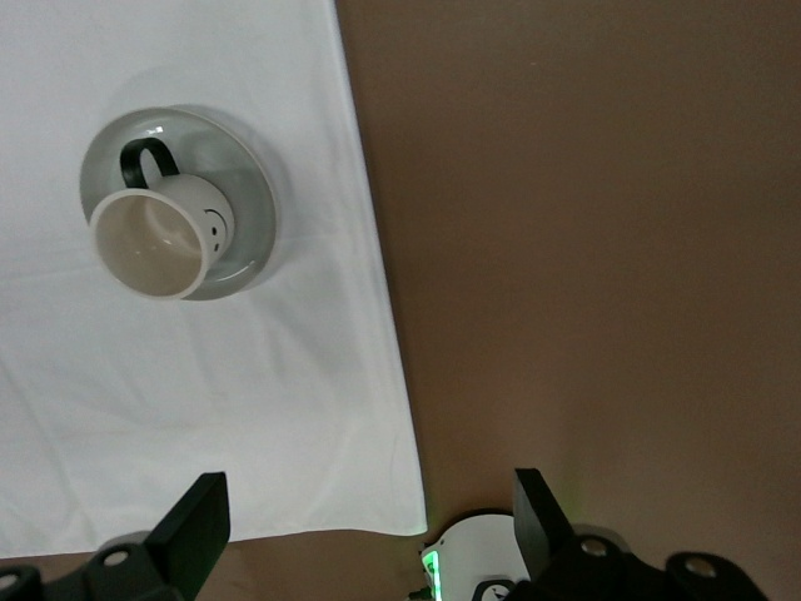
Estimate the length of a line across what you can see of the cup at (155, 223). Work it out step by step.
Physical size ≈ 10.9 cm
Endpoints: (112, 275), (195, 176)
Apparent size = sqrt((195 - 112)^2 + (275 - 176)^2) = 129 px
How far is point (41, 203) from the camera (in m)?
0.469
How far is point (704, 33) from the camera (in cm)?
38.3
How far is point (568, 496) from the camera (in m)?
0.608
